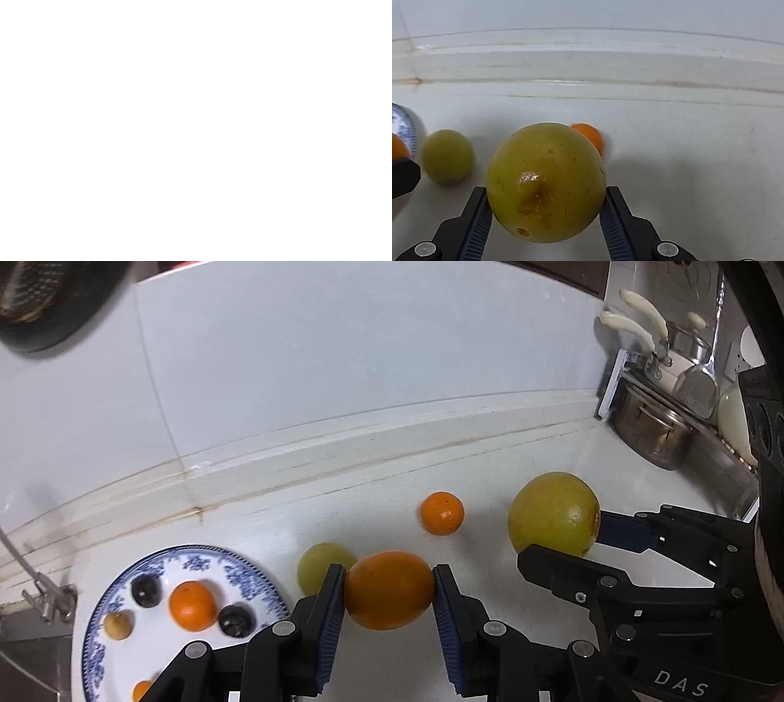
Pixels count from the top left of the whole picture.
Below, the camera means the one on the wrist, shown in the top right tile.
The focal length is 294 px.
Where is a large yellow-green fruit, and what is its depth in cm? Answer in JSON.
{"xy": [546, 181], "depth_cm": 9.2}
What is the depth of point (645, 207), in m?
0.216
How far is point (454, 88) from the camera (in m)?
0.363
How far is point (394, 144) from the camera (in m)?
0.143
